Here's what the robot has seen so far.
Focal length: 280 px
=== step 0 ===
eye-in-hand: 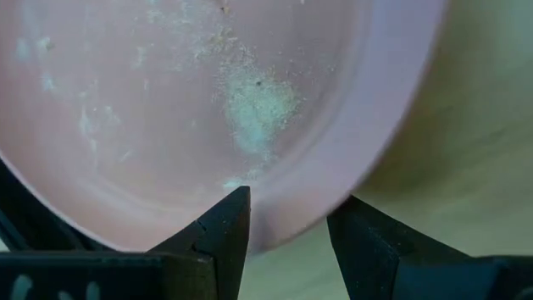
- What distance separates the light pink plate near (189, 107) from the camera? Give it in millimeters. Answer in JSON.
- {"answer_mm": 123}
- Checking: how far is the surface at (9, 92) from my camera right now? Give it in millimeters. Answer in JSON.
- {"answer_mm": 140}
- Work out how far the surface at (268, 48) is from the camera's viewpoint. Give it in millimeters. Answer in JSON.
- {"answer_mm": 106}
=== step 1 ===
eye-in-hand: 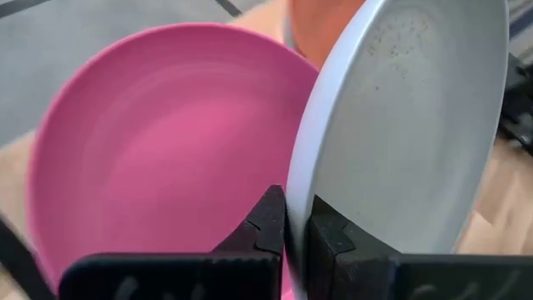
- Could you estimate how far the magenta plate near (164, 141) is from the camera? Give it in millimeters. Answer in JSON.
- {"answer_mm": 173}
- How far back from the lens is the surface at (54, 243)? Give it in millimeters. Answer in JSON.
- {"answer_mm": 133}
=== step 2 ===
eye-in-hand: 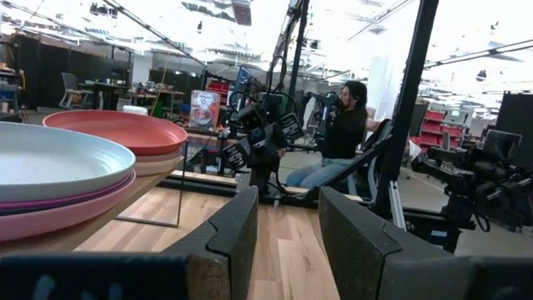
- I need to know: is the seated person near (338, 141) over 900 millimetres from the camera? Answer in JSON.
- {"answer": true}
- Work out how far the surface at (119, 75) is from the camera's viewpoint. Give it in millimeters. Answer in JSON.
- {"answer_mm": 4416}
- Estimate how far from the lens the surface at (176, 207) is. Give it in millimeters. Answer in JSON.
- {"answer_mm": 646}
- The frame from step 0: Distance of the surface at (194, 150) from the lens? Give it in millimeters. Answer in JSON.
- {"answer_mm": 127}
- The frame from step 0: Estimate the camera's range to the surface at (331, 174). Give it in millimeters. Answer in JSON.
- {"answer_mm": 97}
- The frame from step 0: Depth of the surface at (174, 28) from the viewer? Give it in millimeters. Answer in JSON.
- {"answer_mm": 116}
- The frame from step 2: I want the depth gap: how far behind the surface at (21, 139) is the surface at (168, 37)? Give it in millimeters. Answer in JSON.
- {"answer_mm": 4091}
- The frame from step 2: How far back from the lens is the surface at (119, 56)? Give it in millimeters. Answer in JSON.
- {"answer_mm": 4403}
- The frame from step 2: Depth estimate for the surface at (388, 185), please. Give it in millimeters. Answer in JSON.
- {"answer_mm": 790}
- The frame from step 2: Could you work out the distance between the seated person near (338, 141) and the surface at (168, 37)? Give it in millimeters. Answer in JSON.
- {"answer_mm": 3617}
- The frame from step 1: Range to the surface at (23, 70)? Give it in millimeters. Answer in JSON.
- {"answer_mm": 1211}
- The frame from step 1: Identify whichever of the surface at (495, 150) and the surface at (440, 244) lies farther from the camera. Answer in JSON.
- {"answer": "surface at (495, 150)"}
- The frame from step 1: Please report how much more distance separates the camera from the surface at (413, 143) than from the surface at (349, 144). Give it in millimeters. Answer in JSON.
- {"answer_mm": 37}
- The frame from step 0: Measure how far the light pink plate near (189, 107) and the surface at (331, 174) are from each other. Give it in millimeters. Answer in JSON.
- {"answer_mm": 69}
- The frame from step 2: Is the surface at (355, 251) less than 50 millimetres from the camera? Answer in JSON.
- {"answer": false}
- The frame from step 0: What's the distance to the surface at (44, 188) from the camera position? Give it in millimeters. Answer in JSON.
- {"answer_mm": 135}
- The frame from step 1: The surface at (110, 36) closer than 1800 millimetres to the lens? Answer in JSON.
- {"answer": true}
